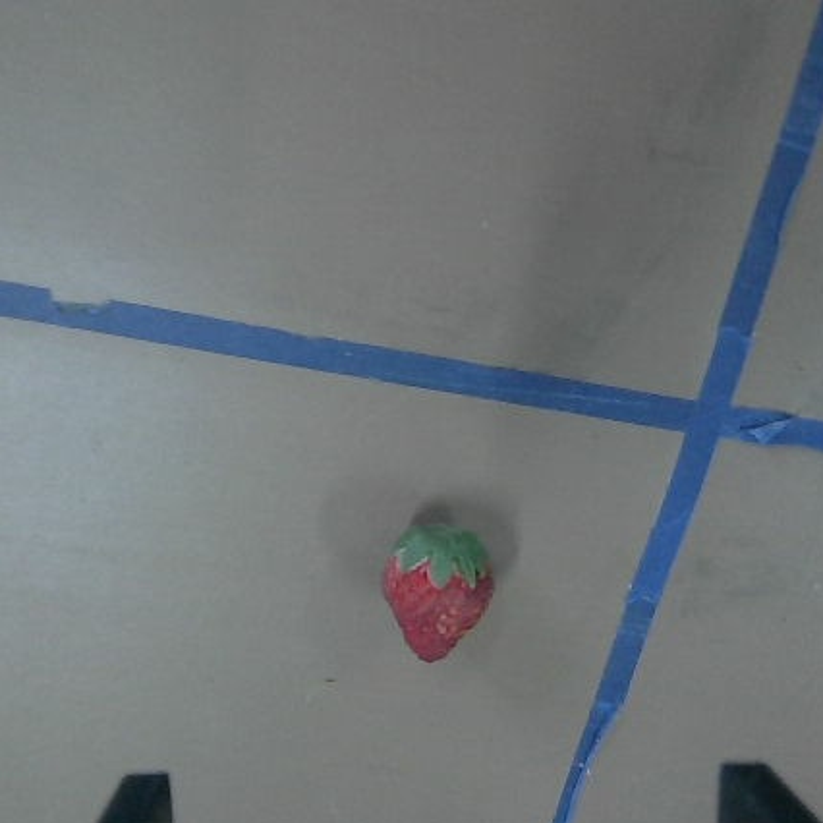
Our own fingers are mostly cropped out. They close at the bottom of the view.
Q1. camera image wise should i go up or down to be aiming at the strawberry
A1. up

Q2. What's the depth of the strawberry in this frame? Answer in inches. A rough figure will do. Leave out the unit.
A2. 10

